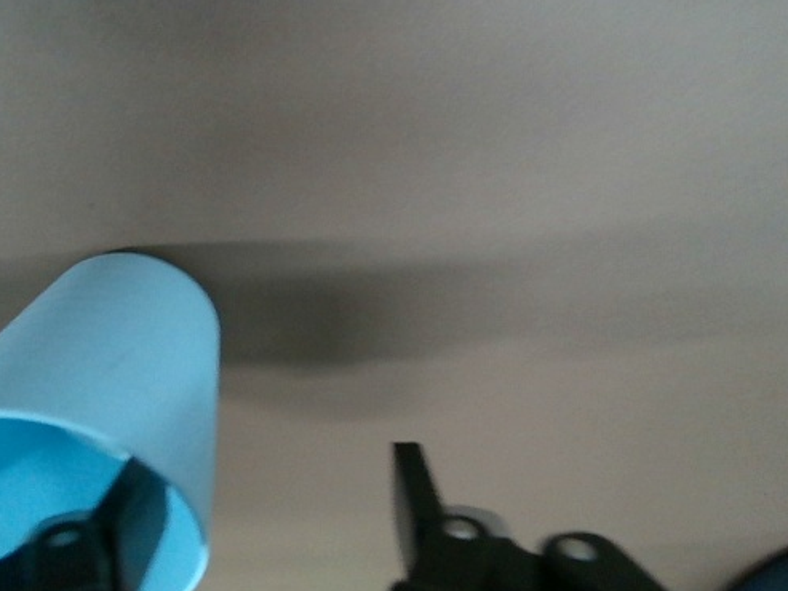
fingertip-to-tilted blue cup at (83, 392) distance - 5.8 cm
